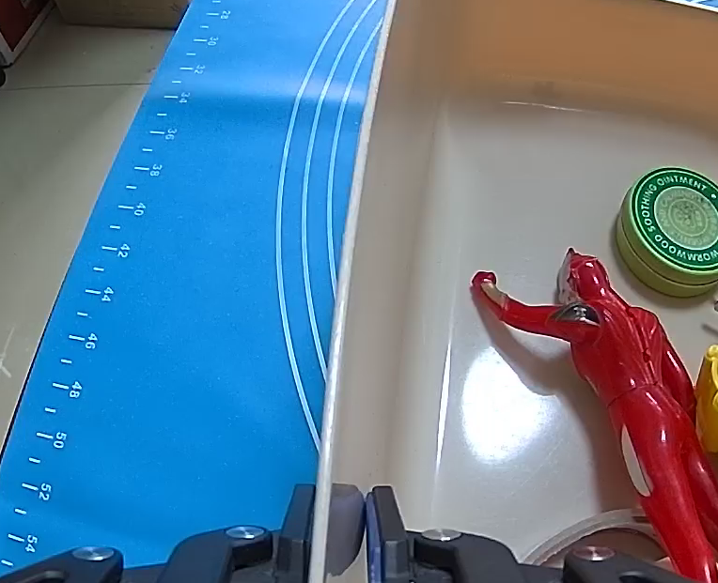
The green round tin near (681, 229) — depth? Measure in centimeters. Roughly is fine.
24 cm

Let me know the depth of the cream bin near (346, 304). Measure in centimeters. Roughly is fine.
12 cm

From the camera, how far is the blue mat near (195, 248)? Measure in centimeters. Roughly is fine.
27 cm

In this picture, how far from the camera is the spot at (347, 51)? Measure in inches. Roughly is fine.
12 in

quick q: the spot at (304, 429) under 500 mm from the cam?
yes

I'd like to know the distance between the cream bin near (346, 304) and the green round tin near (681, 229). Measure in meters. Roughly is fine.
0.17 m

